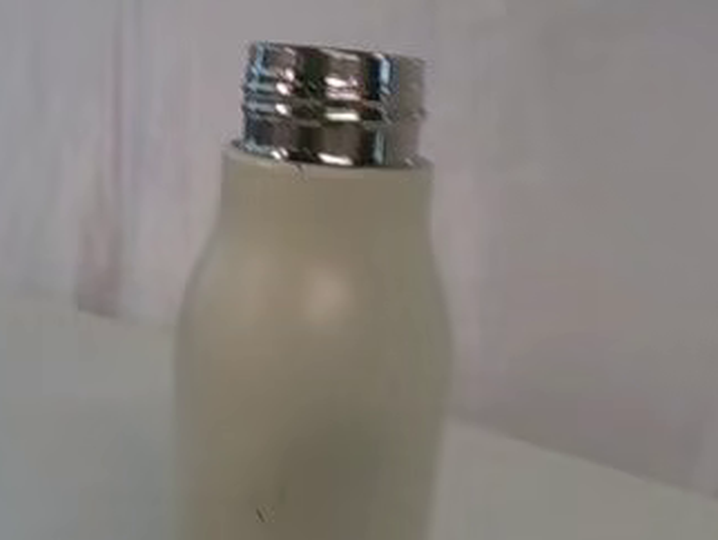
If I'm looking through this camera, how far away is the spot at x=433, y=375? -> I'd estimate 7.5 in.
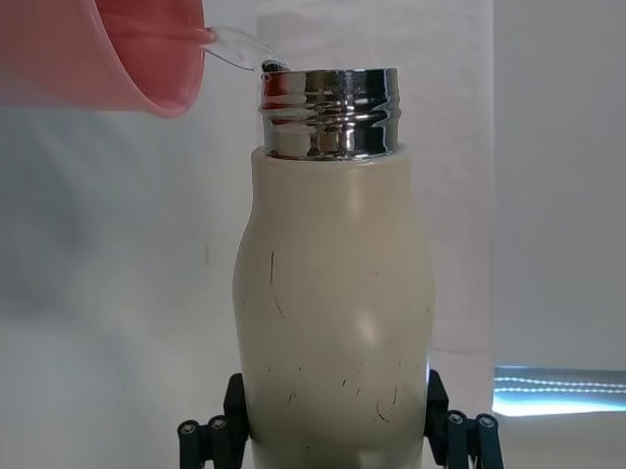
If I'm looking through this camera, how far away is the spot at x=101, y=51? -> I'd estimate 3.8 in.
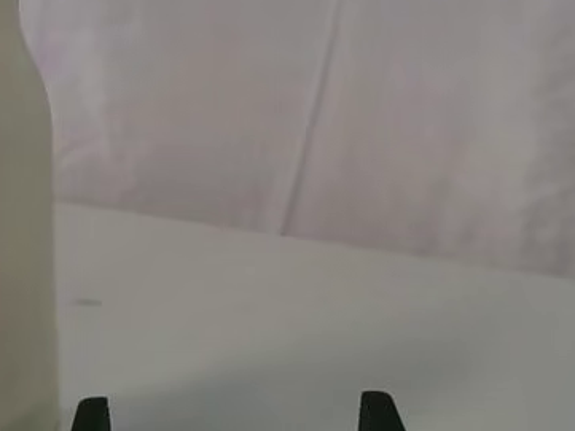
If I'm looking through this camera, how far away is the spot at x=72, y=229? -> I'd estimate 20.4 in.
